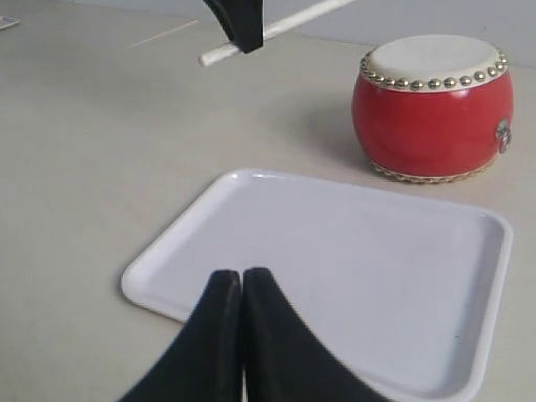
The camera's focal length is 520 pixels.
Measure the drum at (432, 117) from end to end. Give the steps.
Actual size: about 14.3 cm
Edge pixels: (432, 35), (432, 182)
Size in the image = 182 - 35 = 147 px
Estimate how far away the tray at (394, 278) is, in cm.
39.1
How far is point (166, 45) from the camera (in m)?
0.979
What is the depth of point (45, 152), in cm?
65.2
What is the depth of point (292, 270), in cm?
40.5
